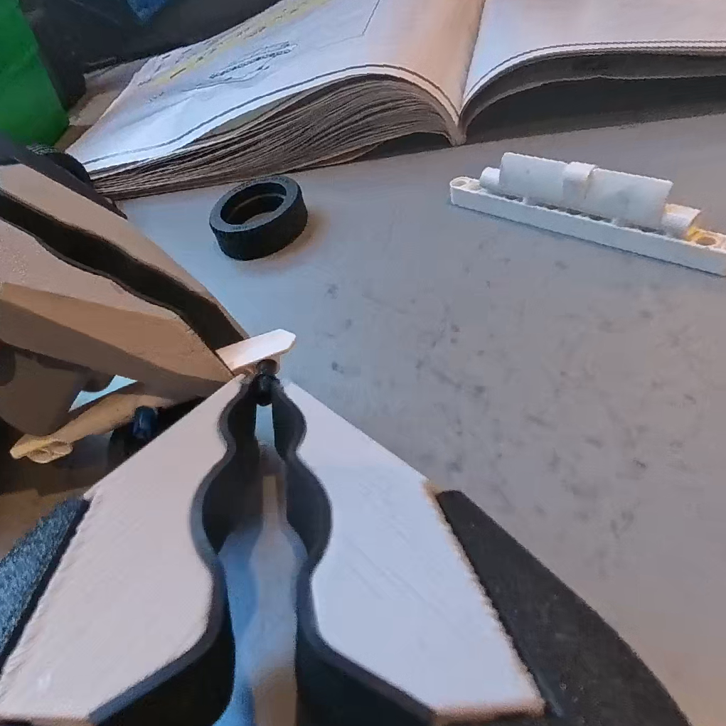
Check whether the distance from the camera to the spot at 339,464 is below 0.2 m. True or false?
True.
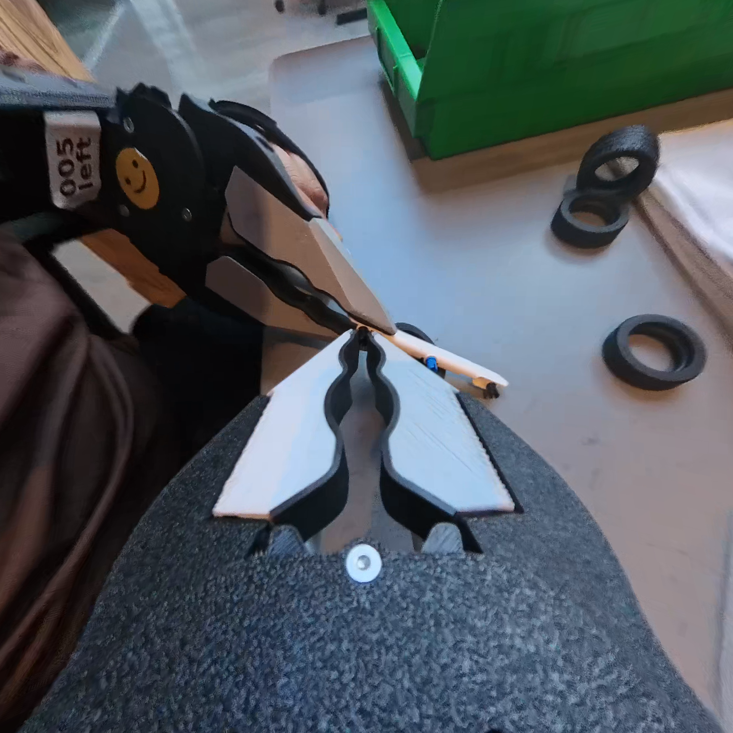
Check whether the distance from the camera to the green bin seen at 515,79 is below 0.4 m. True or false?
True.
